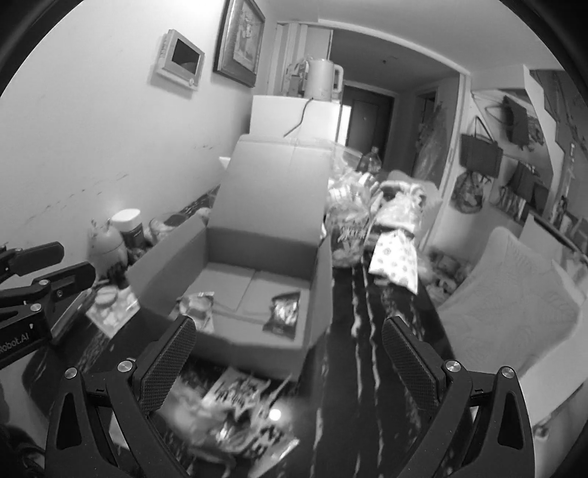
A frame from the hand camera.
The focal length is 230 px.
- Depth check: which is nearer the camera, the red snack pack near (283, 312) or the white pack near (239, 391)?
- The white pack.
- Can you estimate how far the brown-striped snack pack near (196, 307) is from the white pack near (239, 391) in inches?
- 6.3in.
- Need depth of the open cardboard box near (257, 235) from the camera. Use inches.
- 17.3in.
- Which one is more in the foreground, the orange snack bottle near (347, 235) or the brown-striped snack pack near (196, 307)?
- The brown-striped snack pack.
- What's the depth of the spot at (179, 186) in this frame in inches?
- 27.5in.
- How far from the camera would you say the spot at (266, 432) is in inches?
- 7.1in.
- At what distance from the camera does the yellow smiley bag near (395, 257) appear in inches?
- 20.0in.
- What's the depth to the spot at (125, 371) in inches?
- 2.2in.
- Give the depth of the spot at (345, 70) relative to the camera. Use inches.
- 97.7in.
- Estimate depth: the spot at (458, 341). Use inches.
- 19.8in.
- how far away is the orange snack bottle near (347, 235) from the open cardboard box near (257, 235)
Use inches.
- 7.6in.
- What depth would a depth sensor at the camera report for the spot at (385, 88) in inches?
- 109.2in.
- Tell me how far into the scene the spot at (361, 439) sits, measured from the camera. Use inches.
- 8.0in.
